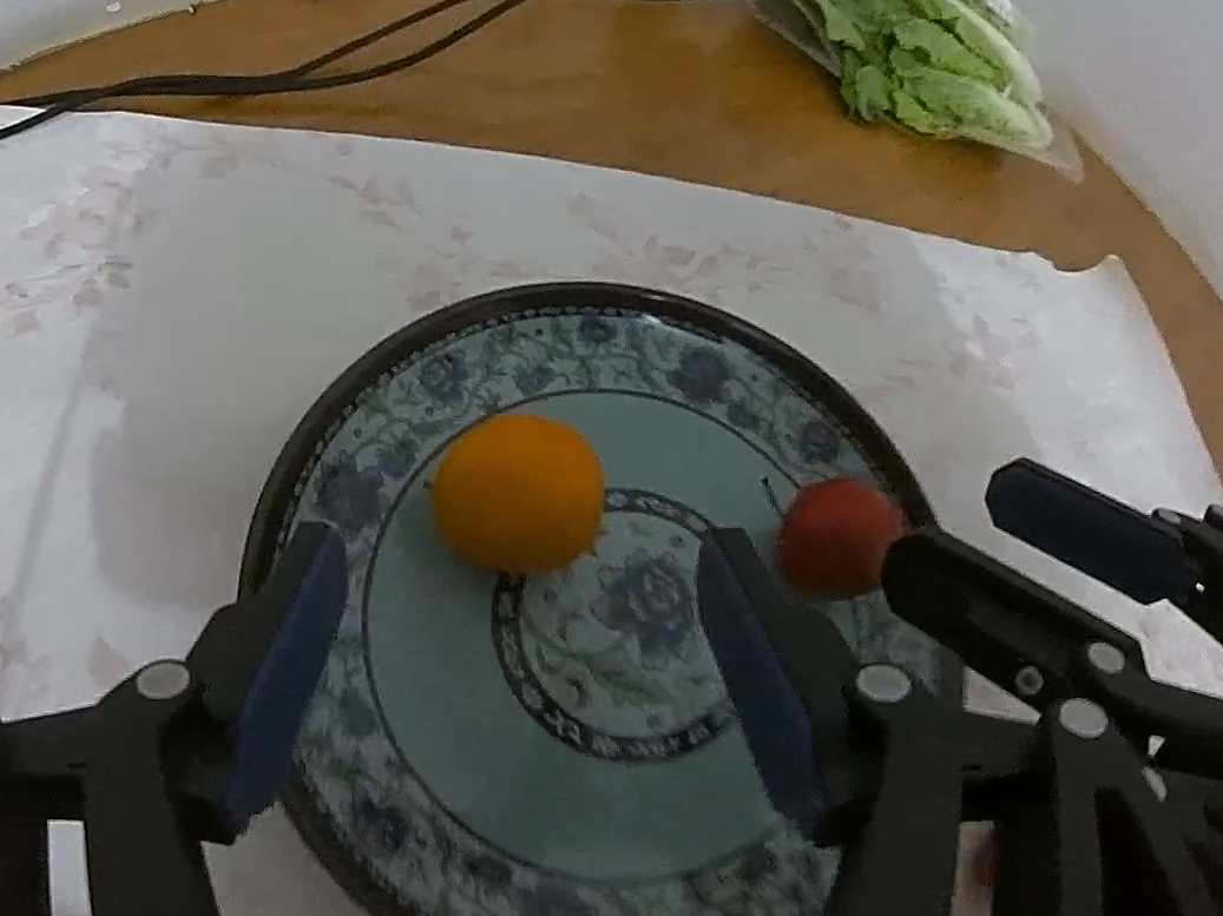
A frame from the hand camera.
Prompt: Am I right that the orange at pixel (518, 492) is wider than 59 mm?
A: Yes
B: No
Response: B: No

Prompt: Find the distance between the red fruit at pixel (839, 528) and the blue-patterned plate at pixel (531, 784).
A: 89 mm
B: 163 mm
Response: A: 89 mm

